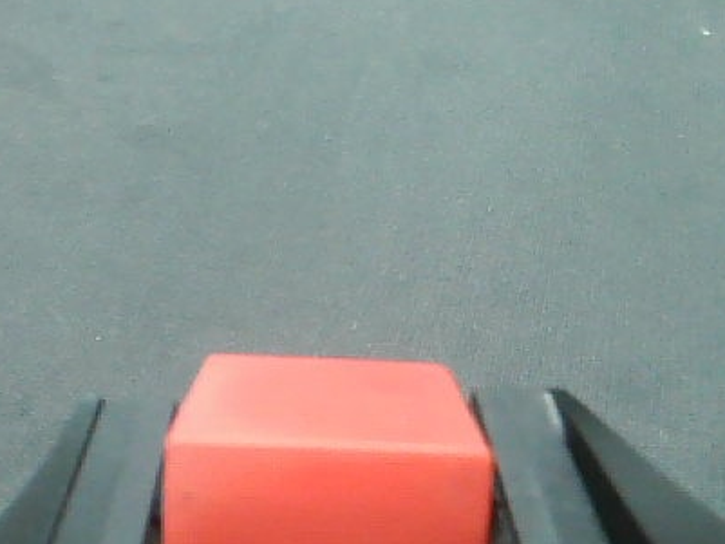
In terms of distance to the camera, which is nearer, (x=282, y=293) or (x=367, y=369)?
(x=367, y=369)

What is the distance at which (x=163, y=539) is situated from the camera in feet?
0.308

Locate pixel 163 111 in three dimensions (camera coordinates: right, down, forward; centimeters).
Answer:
(-15.0, -12.1, 66.1)

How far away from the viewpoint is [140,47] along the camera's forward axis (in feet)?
2.399

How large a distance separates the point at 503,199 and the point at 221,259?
0.186 m

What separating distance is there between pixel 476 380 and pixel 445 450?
379 millimetres

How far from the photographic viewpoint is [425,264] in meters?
0.533

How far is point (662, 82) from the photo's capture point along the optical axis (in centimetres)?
69.4

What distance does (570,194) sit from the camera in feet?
1.927

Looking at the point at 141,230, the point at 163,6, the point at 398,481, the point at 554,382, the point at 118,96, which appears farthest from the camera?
the point at 163,6

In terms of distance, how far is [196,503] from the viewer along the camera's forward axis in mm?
94

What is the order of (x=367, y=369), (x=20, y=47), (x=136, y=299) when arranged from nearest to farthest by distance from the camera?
(x=367, y=369), (x=136, y=299), (x=20, y=47)

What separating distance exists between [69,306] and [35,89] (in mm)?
258

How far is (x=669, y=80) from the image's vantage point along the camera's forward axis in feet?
2.284

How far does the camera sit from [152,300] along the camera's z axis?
507 millimetres

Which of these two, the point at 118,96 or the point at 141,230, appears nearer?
the point at 141,230

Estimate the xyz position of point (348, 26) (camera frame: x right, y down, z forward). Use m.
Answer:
(-0.012, -0.213, 0.763)

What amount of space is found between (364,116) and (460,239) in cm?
15.3

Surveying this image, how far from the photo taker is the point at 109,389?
0.456 metres

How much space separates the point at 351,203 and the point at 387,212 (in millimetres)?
25

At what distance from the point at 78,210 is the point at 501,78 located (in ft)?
1.110

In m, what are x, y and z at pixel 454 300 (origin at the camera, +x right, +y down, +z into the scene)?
(0.052, 0.016, 0.511)

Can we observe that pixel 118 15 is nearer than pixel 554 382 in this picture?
No
